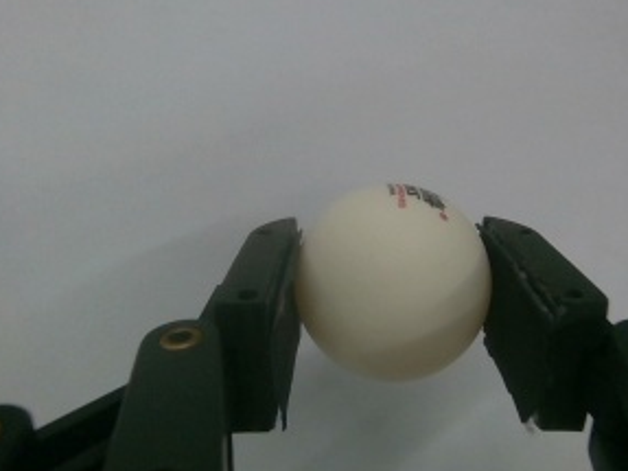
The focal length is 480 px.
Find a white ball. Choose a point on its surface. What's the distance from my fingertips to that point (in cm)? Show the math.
Where the fingertips would meet: pixel (387, 255), depth ~ 11.2 cm
White ball: pixel (392, 277), depth ~ 7.3 cm
Ahead = object depth - fingertip depth = 7.3 - 11.2 = -3.9 cm
Right of the fingertips ~ -0.3 cm
Down from the fingertips ~ 0.1 cm
Total distance = sqrt(ahead**2 + right**2 + down**2) = sqrt((-3.9)**2 + (-0.3)**2 + 0.1**2) = 3.9 cm
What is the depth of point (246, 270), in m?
0.077
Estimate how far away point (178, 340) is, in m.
0.065
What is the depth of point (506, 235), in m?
0.082
